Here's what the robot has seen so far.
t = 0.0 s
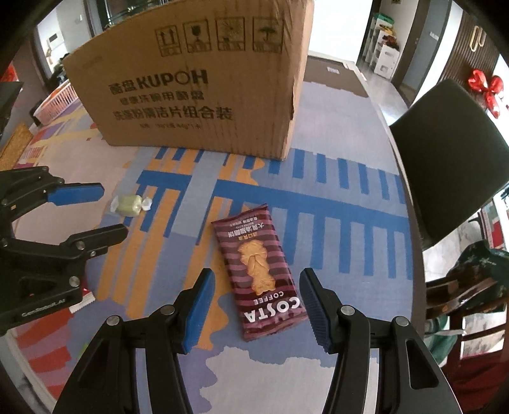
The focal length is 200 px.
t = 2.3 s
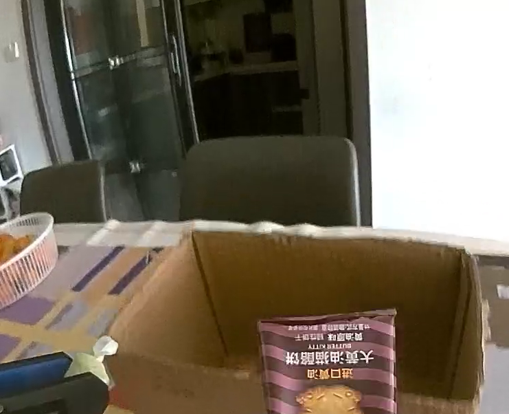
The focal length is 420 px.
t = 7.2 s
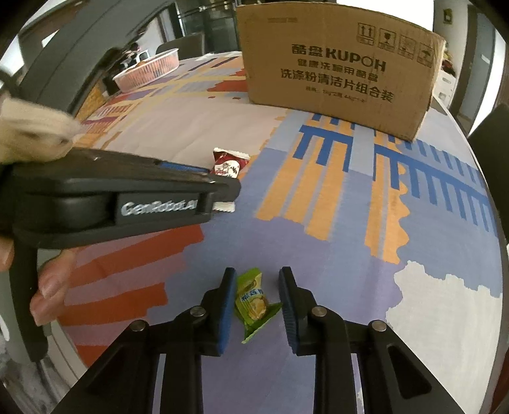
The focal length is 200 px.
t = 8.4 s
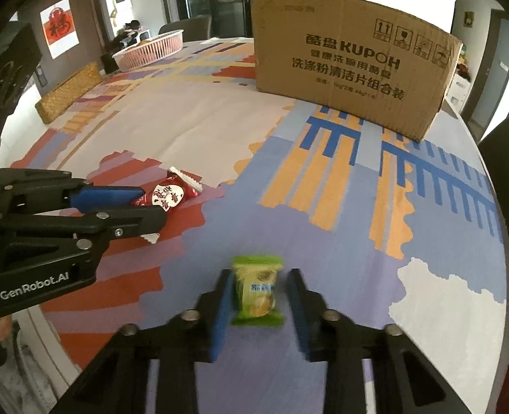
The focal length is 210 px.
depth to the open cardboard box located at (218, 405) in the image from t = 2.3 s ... 22.3 centimetres
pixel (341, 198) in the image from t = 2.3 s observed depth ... 75.6 centimetres
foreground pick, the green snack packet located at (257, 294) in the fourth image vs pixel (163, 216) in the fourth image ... the green snack packet located at (257, 294) in the fourth image
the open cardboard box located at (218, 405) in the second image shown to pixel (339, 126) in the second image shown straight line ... 140.1 centimetres
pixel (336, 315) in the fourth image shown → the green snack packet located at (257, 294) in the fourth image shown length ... 4.5 centimetres
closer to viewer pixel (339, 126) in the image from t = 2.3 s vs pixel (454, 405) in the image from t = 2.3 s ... pixel (454, 405) in the image from t = 2.3 s
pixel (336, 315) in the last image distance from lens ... 7.4 centimetres
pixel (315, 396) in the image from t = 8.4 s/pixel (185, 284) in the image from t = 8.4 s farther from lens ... pixel (185, 284) in the image from t = 8.4 s
